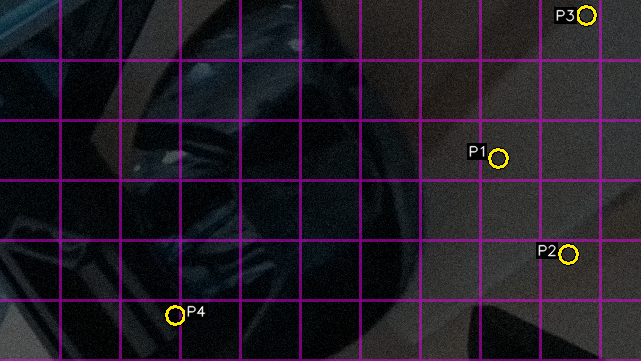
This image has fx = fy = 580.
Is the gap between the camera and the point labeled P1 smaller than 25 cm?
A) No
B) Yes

B

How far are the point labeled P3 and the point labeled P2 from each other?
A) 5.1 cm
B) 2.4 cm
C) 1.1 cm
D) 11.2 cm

A

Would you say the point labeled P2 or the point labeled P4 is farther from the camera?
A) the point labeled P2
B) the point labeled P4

B

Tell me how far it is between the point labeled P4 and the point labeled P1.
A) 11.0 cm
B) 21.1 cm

A

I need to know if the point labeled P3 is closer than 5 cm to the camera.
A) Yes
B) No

B

